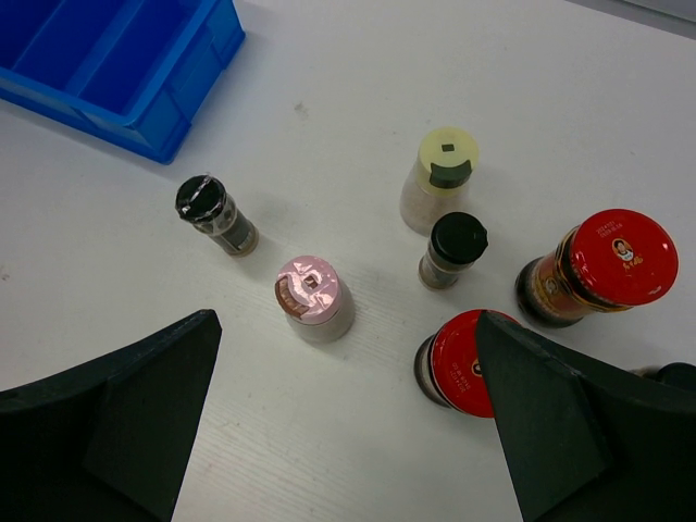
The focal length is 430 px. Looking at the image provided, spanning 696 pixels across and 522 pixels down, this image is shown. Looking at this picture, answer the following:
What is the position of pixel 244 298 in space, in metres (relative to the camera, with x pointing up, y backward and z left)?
(-0.038, -0.416, 0.097)

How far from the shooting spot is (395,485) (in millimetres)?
363

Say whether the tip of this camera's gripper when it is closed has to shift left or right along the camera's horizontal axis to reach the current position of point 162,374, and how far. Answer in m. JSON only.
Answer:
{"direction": "left", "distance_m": 0.045}

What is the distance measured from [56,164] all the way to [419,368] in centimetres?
44.4

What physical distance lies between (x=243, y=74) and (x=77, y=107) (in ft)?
0.586

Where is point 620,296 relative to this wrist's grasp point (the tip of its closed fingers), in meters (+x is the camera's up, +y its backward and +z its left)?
(-0.003, -0.119, -0.174)

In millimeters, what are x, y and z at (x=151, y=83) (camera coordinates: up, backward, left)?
(163, -394, 179)

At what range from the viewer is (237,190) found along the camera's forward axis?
0.448 meters

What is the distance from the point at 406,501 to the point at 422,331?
0.145 meters

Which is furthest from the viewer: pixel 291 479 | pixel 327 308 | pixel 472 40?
pixel 472 40

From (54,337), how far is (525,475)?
45.1 centimetres

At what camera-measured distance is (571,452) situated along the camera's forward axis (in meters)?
0.084

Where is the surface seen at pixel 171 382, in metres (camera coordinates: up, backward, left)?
(-0.032, -0.111, 0.045)

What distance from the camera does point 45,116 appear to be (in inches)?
19.21

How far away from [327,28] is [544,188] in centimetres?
30.6

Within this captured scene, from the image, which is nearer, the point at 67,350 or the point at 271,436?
the point at 271,436

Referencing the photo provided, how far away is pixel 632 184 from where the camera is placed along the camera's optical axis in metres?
0.427

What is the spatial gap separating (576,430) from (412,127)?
415mm

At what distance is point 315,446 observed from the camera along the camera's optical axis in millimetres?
375

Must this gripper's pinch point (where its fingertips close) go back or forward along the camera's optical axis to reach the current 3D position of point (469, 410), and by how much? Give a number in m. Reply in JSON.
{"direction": "forward", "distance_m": 0.105}

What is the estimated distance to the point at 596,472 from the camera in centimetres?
7.5

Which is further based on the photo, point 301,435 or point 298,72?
point 298,72

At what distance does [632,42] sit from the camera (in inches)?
18.64

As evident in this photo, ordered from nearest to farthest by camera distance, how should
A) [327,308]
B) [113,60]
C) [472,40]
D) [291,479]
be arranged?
1. [327,308]
2. [291,479]
3. [113,60]
4. [472,40]

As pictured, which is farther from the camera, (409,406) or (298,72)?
(298,72)

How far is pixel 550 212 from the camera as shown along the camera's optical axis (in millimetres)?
423

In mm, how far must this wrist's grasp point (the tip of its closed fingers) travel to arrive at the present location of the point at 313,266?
165
